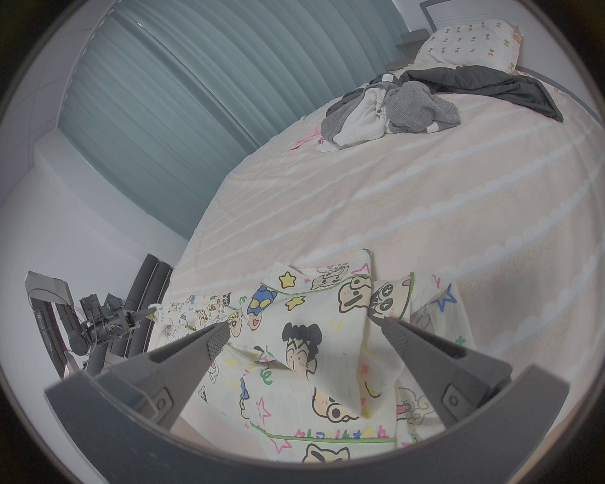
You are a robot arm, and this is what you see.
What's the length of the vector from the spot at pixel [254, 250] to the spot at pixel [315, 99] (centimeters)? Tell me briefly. Roughly 136.8 cm in a straight line.
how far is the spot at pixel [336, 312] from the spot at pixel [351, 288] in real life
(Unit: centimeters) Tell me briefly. approx 2.5 cm
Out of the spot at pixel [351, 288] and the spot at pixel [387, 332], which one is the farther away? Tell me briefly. The spot at pixel [351, 288], by depth.
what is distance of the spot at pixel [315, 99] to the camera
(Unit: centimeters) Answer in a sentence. Its depth is about 103.9 cm.
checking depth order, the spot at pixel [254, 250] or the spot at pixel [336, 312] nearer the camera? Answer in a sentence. It looks like the spot at pixel [336, 312] is nearer.
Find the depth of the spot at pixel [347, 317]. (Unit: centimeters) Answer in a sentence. It's 11.2 cm away.
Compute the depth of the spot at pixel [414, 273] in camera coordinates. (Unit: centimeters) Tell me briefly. 11.6 cm from the camera.
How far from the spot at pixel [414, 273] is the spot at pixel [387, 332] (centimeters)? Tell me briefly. Estimated: 5.8 cm.
